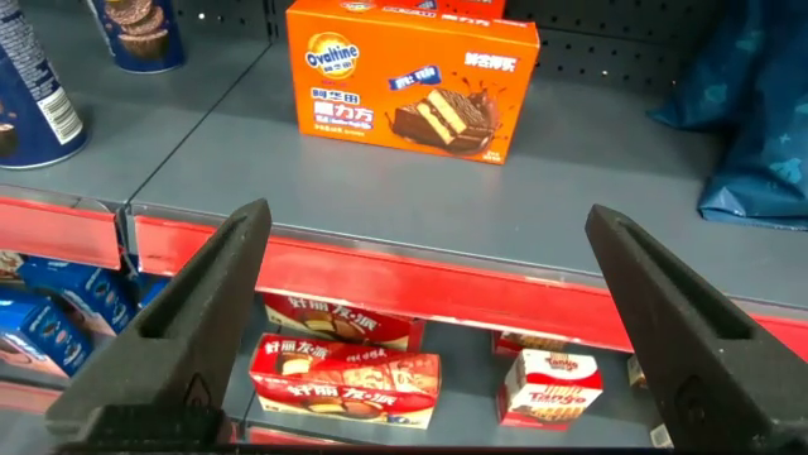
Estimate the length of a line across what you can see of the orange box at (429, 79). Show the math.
Physical size ≈ 17.0 cm
Endpoints: (291, 57), (524, 95)
Size in pixels = √((524 − 291)² + (95 − 57)²) = 236 px
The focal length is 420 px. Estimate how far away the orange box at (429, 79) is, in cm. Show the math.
Distance from the camera = focal length × physical size / size in pixels = 420 × 17.0 / 236 = 30.3 cm
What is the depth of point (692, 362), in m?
0.08
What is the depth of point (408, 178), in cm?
32.3
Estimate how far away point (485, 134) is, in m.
0.33
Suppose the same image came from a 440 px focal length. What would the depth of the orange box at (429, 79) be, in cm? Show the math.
Distance from the camera = focal length × physical size / size in pixels = 440 × 17.0 / 236 = 31.7 cm
